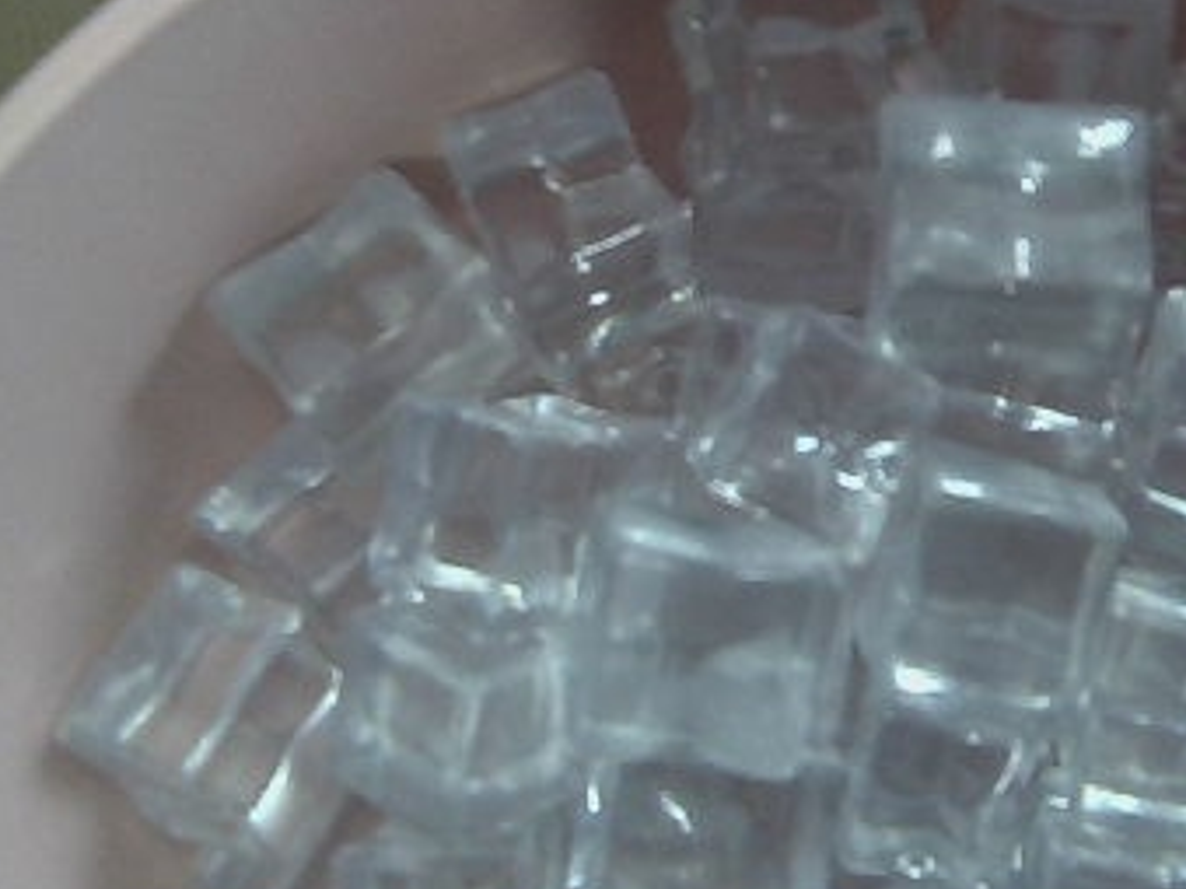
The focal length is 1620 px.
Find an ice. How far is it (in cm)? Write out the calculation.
Pixel: (1012, 288)
Opposite edges: (880, 248), (1149, 266)
Apparent span = √((1149 − 880)² + (266 − 248)²) = 270 px
True span ≈ 2.6 cm
Depth = focal length × true span / apparent span = 1620 × 2.6 / 270 = 15.6 cm
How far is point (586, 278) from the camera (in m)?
0.18
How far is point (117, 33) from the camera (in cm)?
11.9
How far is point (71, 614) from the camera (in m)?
0.17
